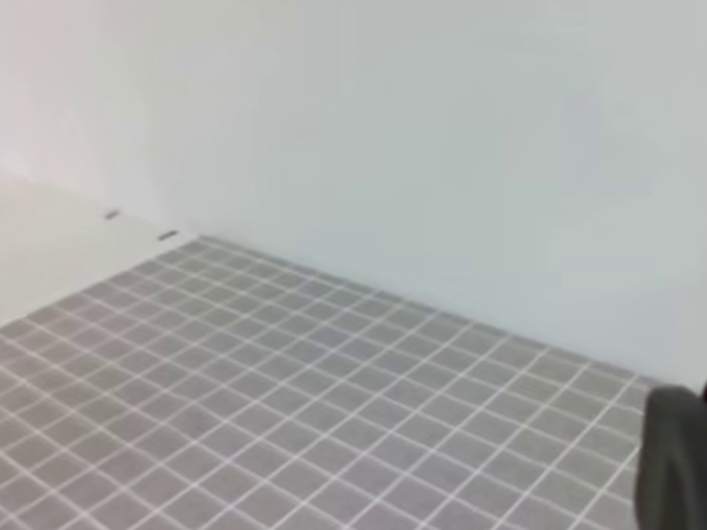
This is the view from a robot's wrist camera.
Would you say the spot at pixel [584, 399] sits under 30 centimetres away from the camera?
Nope
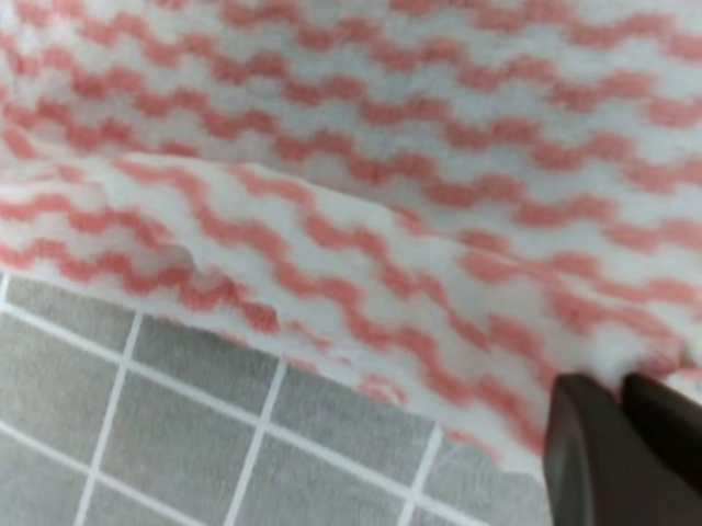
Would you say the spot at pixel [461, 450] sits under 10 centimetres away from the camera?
Nope
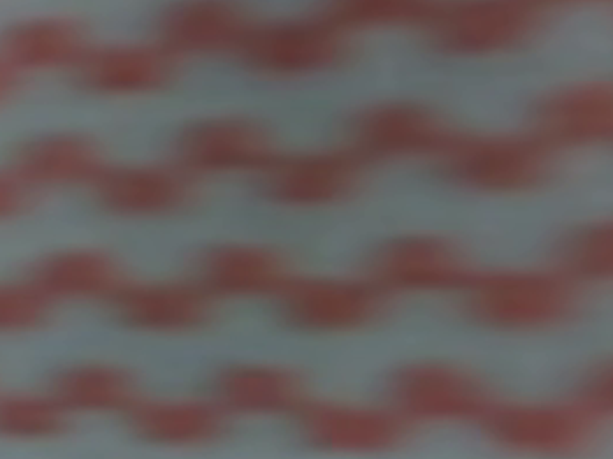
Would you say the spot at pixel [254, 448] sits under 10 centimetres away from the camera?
Nope
